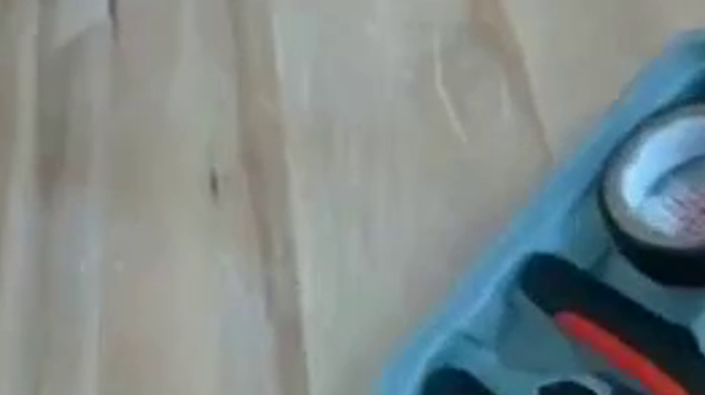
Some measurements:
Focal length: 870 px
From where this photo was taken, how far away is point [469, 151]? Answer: 10.0 in
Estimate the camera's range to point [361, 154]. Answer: 11.0 in
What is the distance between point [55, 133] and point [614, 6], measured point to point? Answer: 9.9 in
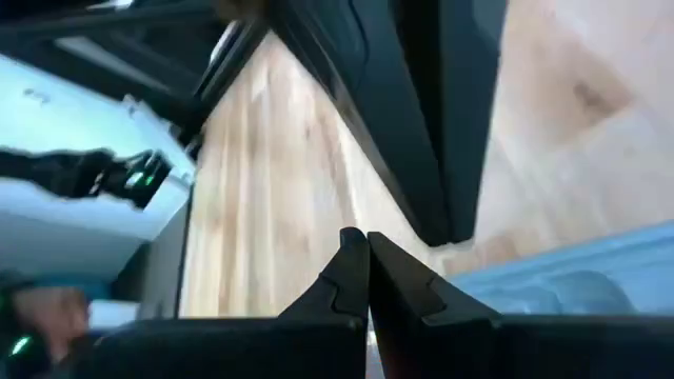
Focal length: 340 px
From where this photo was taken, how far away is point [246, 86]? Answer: 14.7 in
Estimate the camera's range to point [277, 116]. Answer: 11.5 in
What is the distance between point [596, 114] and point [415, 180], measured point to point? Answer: 3.4 in
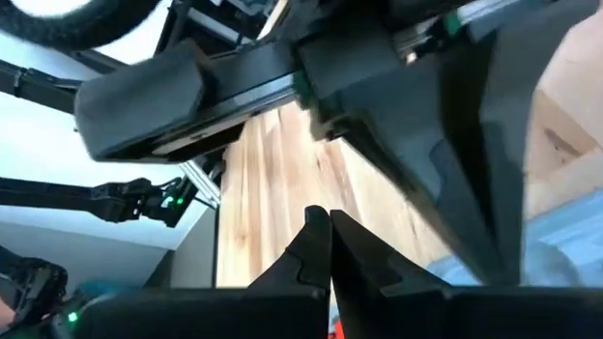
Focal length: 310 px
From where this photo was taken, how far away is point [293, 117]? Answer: 14.8 in
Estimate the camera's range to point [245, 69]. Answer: 3.6 in
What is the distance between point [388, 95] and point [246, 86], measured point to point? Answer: 1.6 in
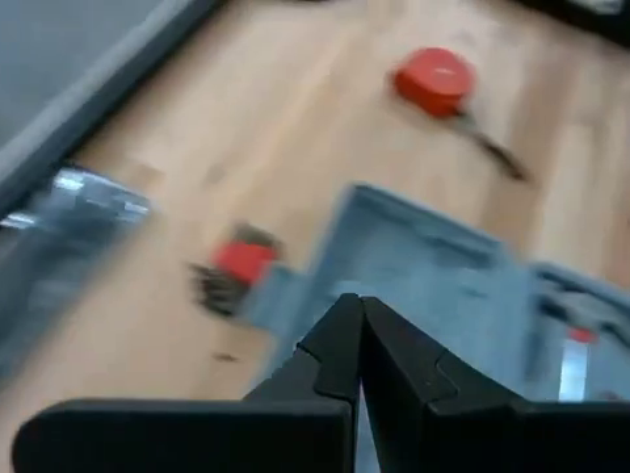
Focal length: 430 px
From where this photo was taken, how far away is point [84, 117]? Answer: 11.7 in
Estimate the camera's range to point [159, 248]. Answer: 10.7 in
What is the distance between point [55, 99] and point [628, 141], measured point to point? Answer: 18.6 in
